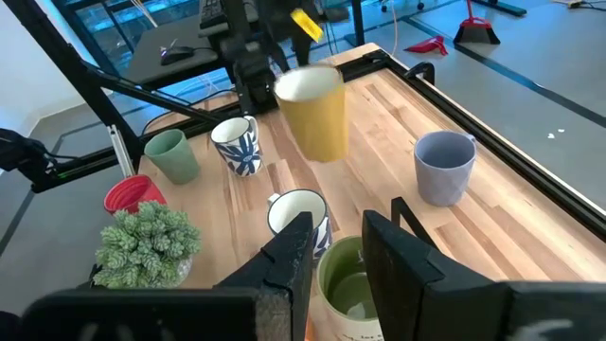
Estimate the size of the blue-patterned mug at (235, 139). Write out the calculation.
Actual size ≈ 12.0 cm
Opposite edges: (233, 118), (239, 174)
Size in pixels = √((239 − 233)² + (174 − 118)²) = 56 px
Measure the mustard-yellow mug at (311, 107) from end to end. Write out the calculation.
Actual size ≈ 14.1 cm
Opposite edges: (304, 66), (322, 161)
Size in pixels = √((322 − 304)² + (161 − 66)²) = 97 px
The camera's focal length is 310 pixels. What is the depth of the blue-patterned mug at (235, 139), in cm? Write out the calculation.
Depth = focal length × actual size ÷ size in pixels = 310 × 12.0 ÷ 56 = 66.4 cm
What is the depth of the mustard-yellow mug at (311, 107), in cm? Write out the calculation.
Depth = focal length × actual size ÷ size in pixels = 310 × 14.1 ÷ 97 = 45.1 cm
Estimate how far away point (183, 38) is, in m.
1.214
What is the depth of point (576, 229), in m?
0.439
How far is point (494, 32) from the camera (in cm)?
266.8
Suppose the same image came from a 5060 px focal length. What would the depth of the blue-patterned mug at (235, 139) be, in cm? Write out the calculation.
Depth = focal length × actual size ÷ size in pixels = 5060 × 12.0 ÷ 56 = 1084.3 cm
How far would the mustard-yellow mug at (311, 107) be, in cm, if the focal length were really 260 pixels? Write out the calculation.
Depth = focal length × actual size ÷ size in pixels = 260 × 14.1 ÷ 97 = 37.8 cm
